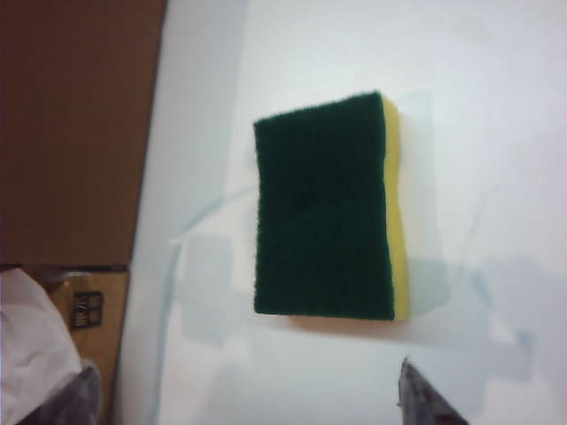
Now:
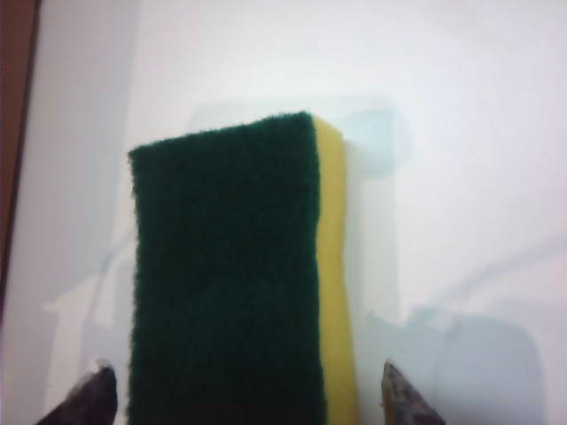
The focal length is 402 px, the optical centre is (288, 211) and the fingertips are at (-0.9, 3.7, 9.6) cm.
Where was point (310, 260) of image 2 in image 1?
[380, 181]
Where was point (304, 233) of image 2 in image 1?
[375, 166]
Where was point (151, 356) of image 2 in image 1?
[269, 251]
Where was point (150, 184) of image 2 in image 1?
[268, 143]
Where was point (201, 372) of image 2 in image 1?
[305, 259]
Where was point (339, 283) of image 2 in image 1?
[396, 202]
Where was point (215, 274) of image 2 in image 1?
[314, 197]
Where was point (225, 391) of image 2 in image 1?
[322, 270]
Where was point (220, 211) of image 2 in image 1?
[317, 157]
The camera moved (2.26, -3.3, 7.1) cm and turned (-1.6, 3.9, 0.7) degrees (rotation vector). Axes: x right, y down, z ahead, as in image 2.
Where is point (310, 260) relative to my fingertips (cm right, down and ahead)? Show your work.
Same point in image 1: (380, 181)
Lens distortion: small
Without the rotation = (380, 181) rotated by (1.6, -3.9, -0.7) degrees = (351, 169)
Disparity in y = 169 − 260 = -91 px
Pixels from centre = 169 − 211 = -42 px
Depth = (focal length × move down − pixels from centre × move ahead) ÷ disparity = (402 × (-3.3) − (-42) × 7.1) ÷ (-91) = (-1326.6 − (-298.2)) ÷ (-91) = -1028.4 ÷ (-91) = 11.3 cm
Right of the camera = (x − centre x) × depth ÷ focal length = (310 − 288) × 11.3 ÷ 402 = 0.6 cm
Down from the camera = (y − centre y) × depth ÷ focal length = (260 − 211) × 11.3 ÷ 402 = 1.4 cm
From the fingertips = (right, down, depth) − fingertips = (0.6, 1.4, 11.3) − (-0.9, 3.7, 9.6) = (1.5, -2.3, 1.7) cm
Between the fingers? no
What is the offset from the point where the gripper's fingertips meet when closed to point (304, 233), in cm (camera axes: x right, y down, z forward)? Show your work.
Same point in image 1: (375, 166)
Lens distortion: small
Without the rotation = (375, 166) rotated by (1.6, -3.9, -0.7) degrees = (346, 154)
Disparity in y = 154 − 233 = -79 px
Pixels from centre = 154 − 211 = -57 px
Depth = (focal length × move down − pixels from centre × move ahead) ÷ disparity = (402 × (-3.3) − (-57) × 7.1) ÷ (-79) = (-1326.6 − (-404.7)) ÷ (-79) = -921.9 ÷ (-79) = 11.7 cm
Right of the camera = (x − centre x) × depth ÷ focal length = (304 − 288) × 11.7 ÷ 402 = 0.5 cm
Down from the camera = (y − centre y) × depth ÷ focal length = (233 − 211) × 11.7 ÷ 402 = 0.6 cm
From the fingertips = (right, down, depth) − fingertips = (0.5, 0.6, 11.7) − (-0.9, 3.7, 9.6) = (1.4, -3.1, 2.1) cm
Between the fingers? no
